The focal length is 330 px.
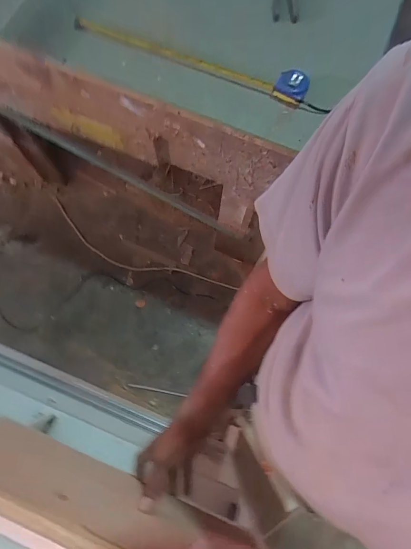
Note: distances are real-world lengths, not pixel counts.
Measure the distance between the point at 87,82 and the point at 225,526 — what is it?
0.963 meters

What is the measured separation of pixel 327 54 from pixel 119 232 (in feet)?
3.548

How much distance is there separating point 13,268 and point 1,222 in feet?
0.799

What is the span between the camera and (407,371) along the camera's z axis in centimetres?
19.8

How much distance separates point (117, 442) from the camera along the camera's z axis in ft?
2.553

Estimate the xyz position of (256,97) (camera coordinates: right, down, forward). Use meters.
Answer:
(0.118, -0.409, 0.767)

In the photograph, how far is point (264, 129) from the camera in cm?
91.9

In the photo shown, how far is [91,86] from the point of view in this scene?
2.643ft

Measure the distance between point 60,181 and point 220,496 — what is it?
1.509 m

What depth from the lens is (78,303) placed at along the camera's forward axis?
1470 millimetres

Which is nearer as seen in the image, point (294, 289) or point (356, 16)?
point (294, 289)

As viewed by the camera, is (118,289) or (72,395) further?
(118,289)

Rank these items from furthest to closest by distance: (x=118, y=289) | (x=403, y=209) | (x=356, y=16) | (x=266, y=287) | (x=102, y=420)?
(x=118, y=289), (x=102, y=420), (x=356, y=16), (x=266, y=287), (x=403, y=209)

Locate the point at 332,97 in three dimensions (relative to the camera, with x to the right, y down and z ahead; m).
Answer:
(0.353, -0.490, 0.919)

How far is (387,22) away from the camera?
847 millimetres

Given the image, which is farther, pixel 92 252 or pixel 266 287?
pixel 92 252

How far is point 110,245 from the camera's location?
5.152ft

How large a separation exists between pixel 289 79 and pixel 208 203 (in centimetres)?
90.8

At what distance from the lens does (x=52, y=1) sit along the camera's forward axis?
818 millimetres

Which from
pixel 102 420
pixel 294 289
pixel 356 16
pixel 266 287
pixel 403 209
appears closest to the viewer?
pixel 403 209

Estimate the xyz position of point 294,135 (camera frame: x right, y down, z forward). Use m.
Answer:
(0.187, -0.291, 0.691)

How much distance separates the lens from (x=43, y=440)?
1.798 feet

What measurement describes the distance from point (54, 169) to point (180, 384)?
3.748 feet
